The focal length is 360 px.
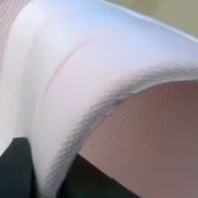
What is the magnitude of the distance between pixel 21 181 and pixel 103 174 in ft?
0.061

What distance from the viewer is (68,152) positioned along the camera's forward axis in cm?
8.1

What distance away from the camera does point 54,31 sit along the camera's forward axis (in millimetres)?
113

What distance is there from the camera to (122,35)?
0.320 ft

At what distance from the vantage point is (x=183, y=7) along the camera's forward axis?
1.035 feet

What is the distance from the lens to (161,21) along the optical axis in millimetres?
316

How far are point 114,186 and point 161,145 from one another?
6.9cm

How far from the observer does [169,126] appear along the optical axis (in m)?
0.140

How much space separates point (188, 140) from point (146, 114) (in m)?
0.017

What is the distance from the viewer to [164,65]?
82 millimetres

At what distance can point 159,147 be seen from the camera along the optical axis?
143 millimetres

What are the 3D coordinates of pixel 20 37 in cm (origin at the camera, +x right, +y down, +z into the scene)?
(-3.1, -2.4, 13.6)

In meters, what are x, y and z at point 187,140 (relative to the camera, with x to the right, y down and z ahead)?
(0.031, 0.015, 0.141)

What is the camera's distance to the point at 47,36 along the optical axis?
0.378ft

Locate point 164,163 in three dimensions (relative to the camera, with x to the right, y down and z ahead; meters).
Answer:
(0.023, 0.024, 0.144)

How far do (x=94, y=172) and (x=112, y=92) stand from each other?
0.018 meters

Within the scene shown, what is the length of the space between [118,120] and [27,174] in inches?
2.63
